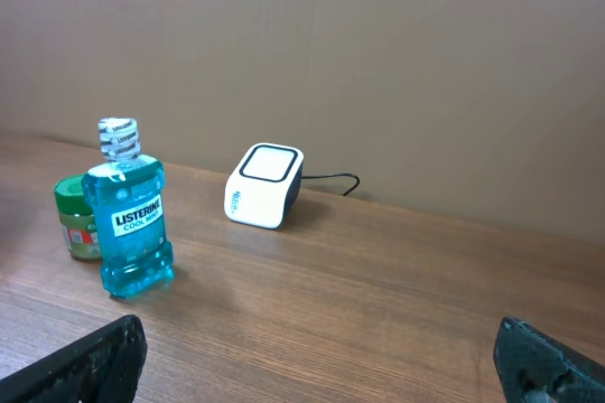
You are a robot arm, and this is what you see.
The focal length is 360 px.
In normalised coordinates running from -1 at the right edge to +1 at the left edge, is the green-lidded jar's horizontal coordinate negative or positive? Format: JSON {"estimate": "positive"}
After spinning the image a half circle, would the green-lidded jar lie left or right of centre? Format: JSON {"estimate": "right"}
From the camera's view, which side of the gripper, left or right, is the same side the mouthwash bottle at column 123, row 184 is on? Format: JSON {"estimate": "left"}
